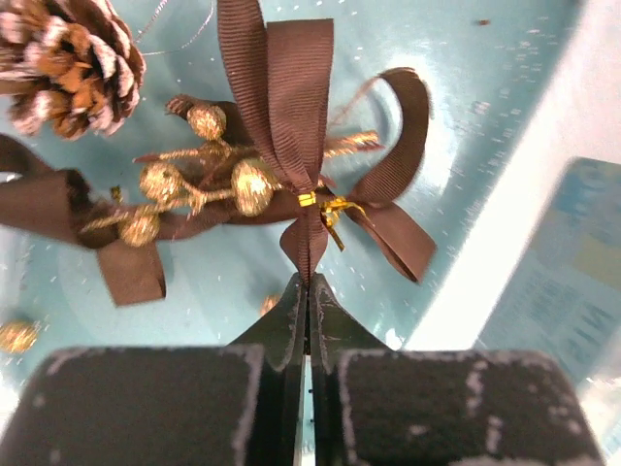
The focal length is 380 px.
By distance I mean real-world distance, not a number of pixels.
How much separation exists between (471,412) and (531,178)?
176 millimetres

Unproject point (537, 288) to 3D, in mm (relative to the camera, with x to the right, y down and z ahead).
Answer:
(91, 22, 154)

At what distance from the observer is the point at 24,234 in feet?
0.493

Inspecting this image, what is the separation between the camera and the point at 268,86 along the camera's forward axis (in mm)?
107

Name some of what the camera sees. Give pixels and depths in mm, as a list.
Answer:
- pine cone [68,58]: 102 mm
- brown ribbon bow [292,108]: 110 mm

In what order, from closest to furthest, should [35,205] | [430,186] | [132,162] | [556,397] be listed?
[556,397] → [35,205] → [132,162] → [430,186]

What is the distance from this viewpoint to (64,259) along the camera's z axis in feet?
0.515

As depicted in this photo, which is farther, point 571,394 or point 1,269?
point 1,269

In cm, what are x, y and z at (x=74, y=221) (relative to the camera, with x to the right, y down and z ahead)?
(-7.2, -0.4, 11.3)

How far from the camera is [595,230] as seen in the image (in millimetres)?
139

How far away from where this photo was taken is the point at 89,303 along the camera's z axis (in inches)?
6.52

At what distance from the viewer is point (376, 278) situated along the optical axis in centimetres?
18.2

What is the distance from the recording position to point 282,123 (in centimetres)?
11.1

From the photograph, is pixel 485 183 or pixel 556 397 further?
pixel 485 183

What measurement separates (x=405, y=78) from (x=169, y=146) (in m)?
0.094

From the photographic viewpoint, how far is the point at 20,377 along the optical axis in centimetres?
17.3

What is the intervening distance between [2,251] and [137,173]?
0.209ft

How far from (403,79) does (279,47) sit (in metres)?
0.060
